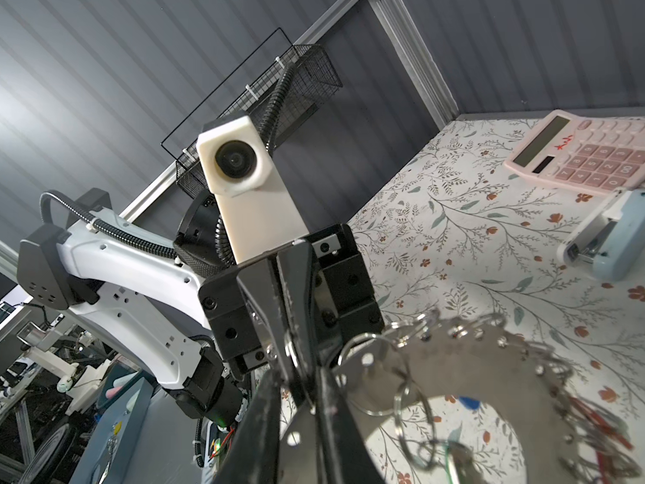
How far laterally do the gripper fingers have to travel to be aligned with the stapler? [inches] right by 12.4
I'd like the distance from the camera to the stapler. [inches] 11.7
